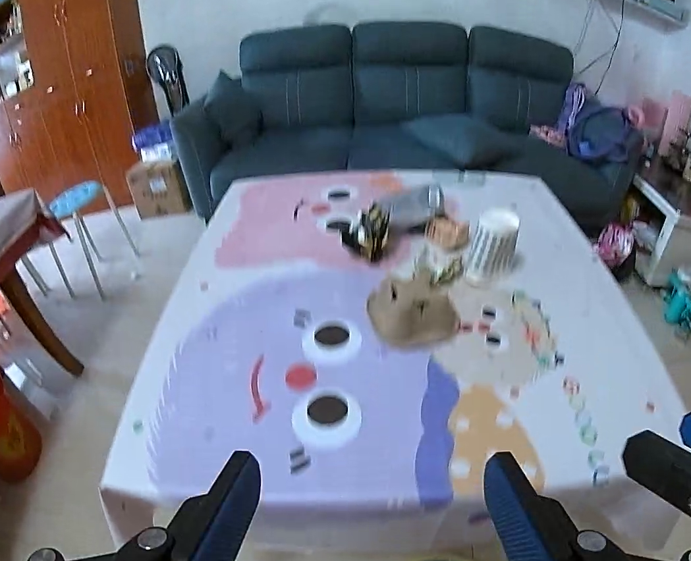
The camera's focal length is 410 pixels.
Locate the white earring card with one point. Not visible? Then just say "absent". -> absent
How much distance separates the camera from the point at (408, 233)? Roughly is fine. Tell me briefly. -> Its depth is about 61 cm.
From this vantage point, how far off is the point at (102, 359)? Roughly is fine. Tell me briefly. -> Roughly 132 cm.
